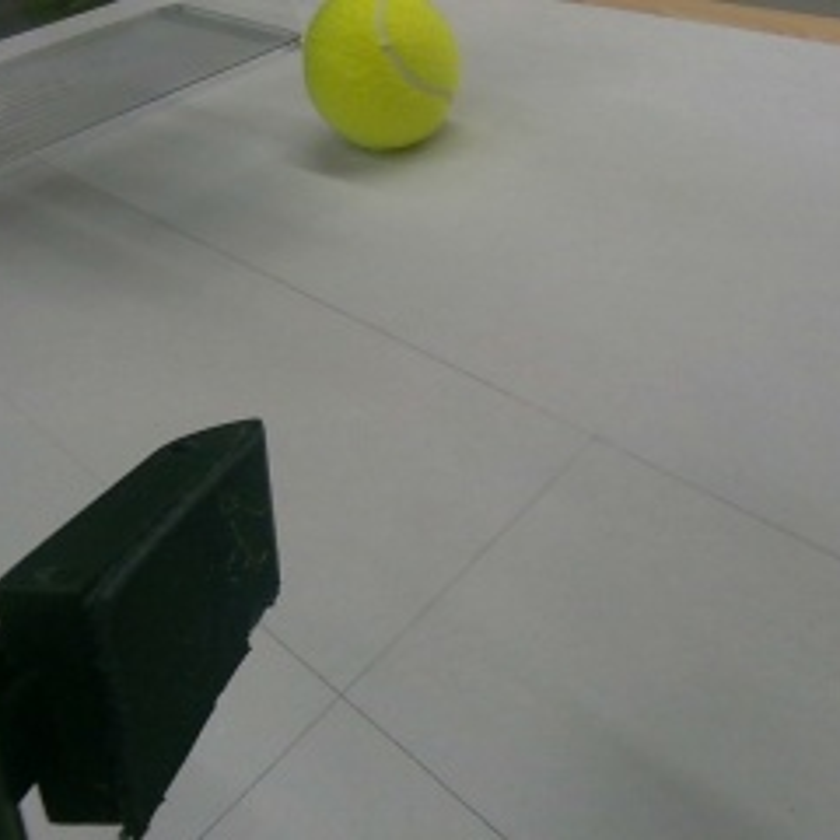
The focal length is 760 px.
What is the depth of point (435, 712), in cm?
15.9
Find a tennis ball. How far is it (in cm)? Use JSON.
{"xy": [383, 61], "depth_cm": 30.4}
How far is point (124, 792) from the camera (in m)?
0.063
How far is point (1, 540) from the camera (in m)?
0.200
